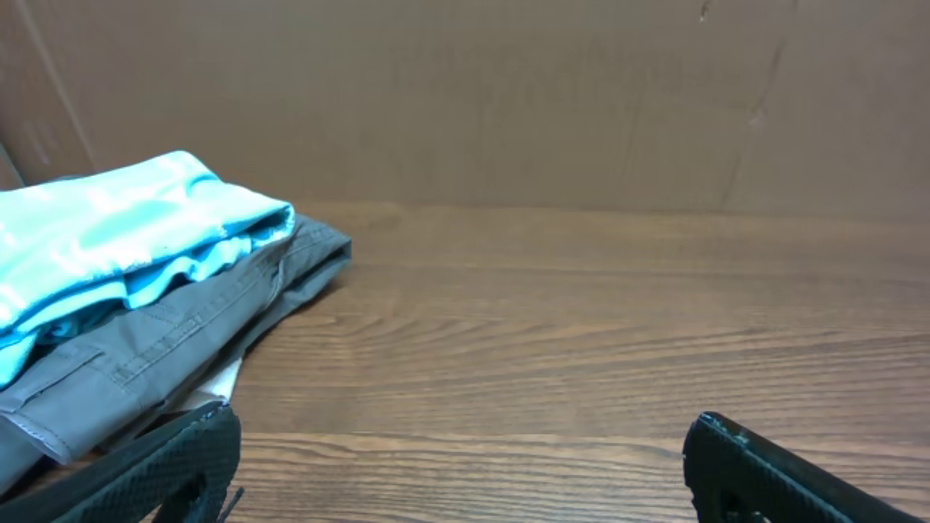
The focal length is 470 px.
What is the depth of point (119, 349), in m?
0.26
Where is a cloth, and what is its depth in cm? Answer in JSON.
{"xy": [114, 376], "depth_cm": 24.8}
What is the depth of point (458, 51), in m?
0.52
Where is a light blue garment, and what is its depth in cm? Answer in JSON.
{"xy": [121, 230], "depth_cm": 31.6}
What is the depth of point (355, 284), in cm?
44.5
